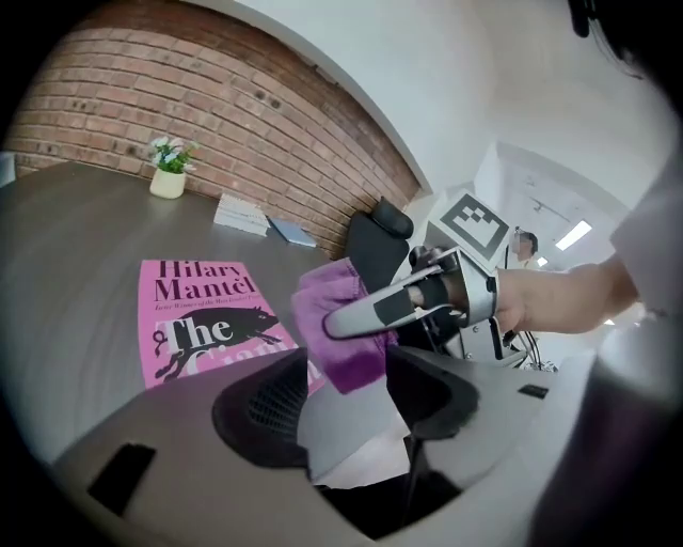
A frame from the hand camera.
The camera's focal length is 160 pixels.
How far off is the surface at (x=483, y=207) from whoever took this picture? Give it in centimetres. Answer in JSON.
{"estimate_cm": 12}
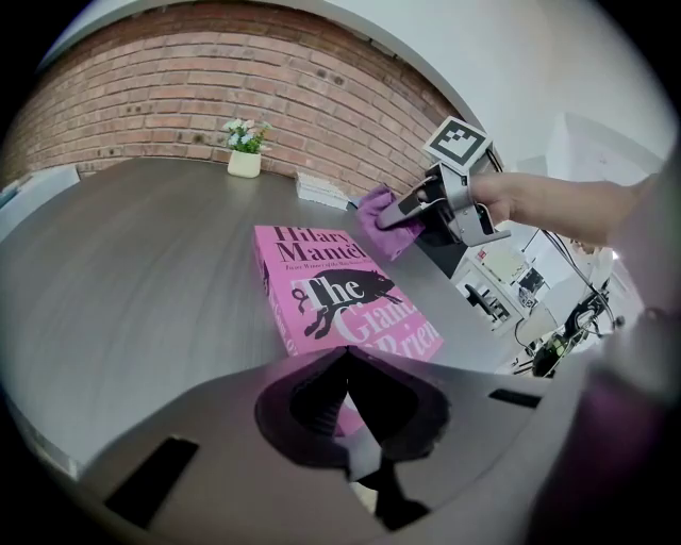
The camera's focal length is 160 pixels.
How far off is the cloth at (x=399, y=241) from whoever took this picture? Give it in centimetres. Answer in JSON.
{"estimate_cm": 23}
